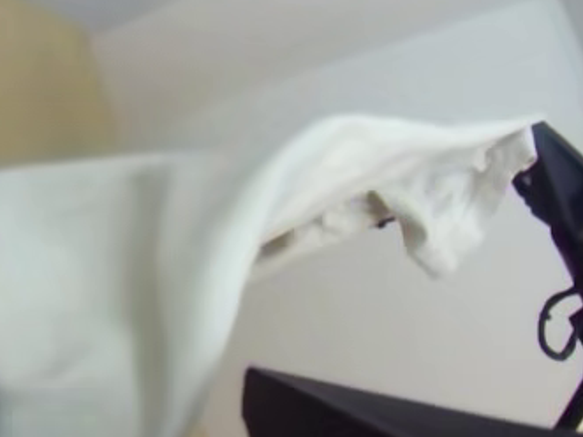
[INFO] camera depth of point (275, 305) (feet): 7
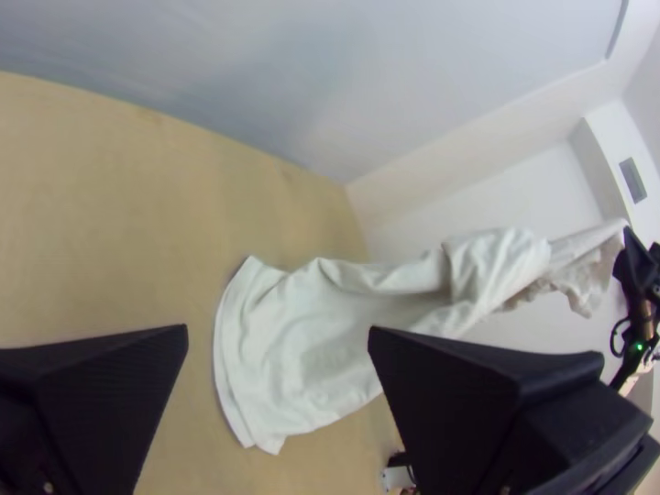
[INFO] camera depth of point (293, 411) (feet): 1
